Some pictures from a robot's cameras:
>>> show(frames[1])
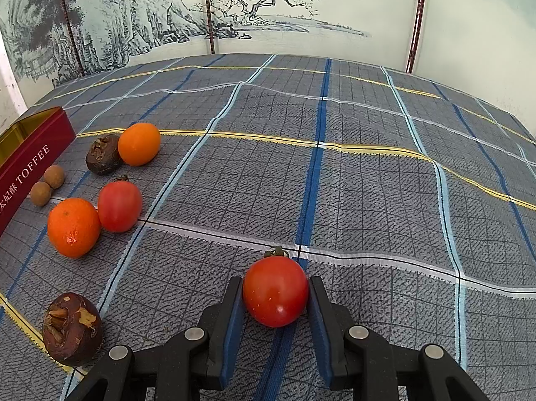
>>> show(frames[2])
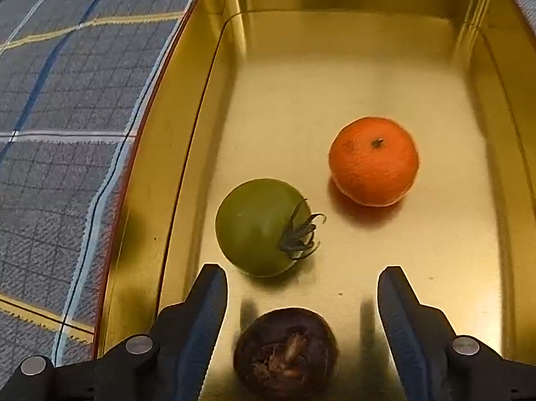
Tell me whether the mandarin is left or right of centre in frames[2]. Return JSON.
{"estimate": "right"}
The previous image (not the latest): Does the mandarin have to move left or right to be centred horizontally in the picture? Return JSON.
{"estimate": "right"}
